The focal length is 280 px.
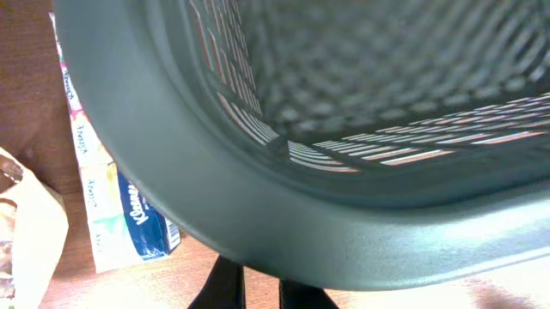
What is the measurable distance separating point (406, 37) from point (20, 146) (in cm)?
47.4

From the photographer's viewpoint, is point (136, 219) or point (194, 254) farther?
point (194, 254)

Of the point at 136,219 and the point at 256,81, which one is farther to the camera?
the point at 256,81

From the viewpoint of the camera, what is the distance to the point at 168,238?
292 millimetres

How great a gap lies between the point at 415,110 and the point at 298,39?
15.5cm

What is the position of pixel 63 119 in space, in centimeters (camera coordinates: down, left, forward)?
(-4.3, 25.7, 33.4)

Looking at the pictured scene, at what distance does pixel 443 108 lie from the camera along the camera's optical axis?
1.034 ft

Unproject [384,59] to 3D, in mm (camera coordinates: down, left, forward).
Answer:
(-108, -124, 315)

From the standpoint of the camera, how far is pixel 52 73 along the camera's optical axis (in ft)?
1.10

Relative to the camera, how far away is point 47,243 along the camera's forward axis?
290 millimetres

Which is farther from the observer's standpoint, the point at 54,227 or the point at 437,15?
the point at 437,15

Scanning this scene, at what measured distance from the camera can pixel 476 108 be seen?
1.035 ft

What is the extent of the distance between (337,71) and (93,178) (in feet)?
0.91

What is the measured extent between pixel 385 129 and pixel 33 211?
37.4cm

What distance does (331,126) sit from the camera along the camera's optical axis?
0.31 metres

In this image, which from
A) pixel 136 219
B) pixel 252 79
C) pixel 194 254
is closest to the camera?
pixel 136 219

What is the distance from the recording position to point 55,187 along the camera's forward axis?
33.2 centimetres

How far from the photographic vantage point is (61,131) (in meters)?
0.33

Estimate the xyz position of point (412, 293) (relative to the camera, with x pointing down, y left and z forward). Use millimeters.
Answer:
(169, -166, 336)

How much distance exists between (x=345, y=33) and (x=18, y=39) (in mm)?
391

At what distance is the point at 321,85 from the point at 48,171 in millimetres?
340

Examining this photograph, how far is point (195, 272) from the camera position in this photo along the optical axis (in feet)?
1.09

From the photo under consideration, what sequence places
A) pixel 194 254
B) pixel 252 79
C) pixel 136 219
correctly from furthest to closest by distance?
pixel 194 254 → pixel 252 79 → pixel 136 219
